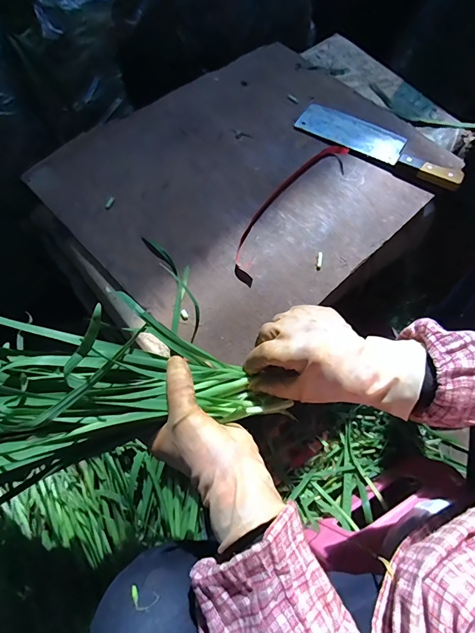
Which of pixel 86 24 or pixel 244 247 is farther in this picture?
pixel 86 24

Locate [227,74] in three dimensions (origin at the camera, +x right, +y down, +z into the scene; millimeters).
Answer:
(-18, -428, 645)

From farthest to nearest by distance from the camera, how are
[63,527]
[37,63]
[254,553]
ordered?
[37,63] → [63,527] → [254,553]

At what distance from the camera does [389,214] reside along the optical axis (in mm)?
531

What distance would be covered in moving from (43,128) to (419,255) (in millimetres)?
905

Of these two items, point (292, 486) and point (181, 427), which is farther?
point (292, 486)

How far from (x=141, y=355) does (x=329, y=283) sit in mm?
273

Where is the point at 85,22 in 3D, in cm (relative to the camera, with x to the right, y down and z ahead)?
(-25.3, -48.8, 60.9)

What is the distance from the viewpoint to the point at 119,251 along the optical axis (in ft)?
1.702

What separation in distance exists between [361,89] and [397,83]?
64 millimetres

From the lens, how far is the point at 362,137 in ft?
1.918

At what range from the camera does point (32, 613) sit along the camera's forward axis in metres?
0.453

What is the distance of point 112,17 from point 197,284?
0.529 metres

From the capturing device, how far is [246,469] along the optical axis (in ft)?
0.980

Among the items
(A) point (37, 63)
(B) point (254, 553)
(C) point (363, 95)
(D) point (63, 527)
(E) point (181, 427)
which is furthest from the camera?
(C) point (363, 95)

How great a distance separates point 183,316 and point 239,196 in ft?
0.681

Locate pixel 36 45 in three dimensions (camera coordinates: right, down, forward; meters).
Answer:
(-0.310, -0.416, 0.564)

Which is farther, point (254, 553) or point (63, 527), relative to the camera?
point (63, 527)

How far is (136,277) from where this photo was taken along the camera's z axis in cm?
50.3

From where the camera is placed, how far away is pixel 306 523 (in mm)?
639

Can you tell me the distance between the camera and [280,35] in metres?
0.828

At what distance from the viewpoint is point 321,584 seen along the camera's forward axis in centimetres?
27.8

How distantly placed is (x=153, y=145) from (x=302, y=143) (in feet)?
0.789
